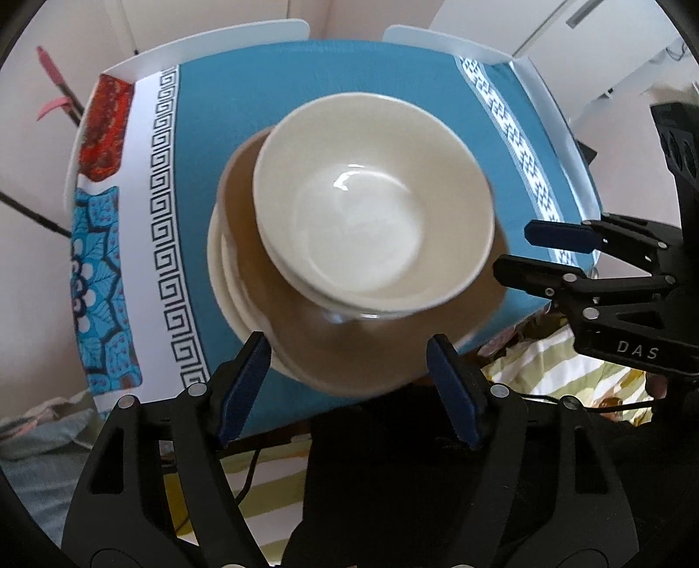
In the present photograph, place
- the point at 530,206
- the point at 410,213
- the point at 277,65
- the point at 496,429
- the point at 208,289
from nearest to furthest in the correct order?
the point at 496,429, the point at 410,213, the point at 208,289, the point at 277,65, the point at 530,206

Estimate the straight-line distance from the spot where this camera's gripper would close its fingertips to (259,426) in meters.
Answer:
0.108

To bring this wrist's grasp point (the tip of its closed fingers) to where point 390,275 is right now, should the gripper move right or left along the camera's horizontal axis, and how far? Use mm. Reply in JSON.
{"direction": "right", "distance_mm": 22}

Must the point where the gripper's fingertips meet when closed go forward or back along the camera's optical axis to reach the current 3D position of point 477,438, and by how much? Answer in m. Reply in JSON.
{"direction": "back", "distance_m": 0.070}

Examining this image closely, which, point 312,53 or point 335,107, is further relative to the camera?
point 312,53

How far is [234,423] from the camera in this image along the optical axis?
2.77 inches

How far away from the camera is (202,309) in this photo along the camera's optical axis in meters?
0.173

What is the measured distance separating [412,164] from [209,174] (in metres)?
0.161

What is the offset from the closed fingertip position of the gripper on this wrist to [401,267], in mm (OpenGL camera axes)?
(29, 38, -14)

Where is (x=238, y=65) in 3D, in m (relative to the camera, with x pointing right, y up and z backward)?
(-0.120, 0.226, -0.207)

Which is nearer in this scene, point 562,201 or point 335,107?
point 335,107

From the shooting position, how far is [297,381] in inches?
7.02

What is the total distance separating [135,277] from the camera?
0.162 meters

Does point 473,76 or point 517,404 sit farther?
point 473,76

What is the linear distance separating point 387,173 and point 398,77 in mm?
204

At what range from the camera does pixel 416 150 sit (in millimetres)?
134

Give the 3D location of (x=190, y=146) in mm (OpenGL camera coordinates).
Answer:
(-141, 112, -188)

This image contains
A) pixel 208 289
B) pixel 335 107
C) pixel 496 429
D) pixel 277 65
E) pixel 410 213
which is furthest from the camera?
pixel 277 65

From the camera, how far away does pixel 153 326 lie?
16.0cm

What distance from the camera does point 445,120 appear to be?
0.256 metres

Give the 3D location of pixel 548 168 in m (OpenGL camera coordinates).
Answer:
(0.292, 0.153, -0.290)

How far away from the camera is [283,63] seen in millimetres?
219

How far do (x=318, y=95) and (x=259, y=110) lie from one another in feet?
0.199

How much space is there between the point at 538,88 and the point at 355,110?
1.269 feet

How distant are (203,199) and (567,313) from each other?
251mm

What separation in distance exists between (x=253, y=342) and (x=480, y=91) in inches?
16.13

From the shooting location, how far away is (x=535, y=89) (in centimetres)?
26.6
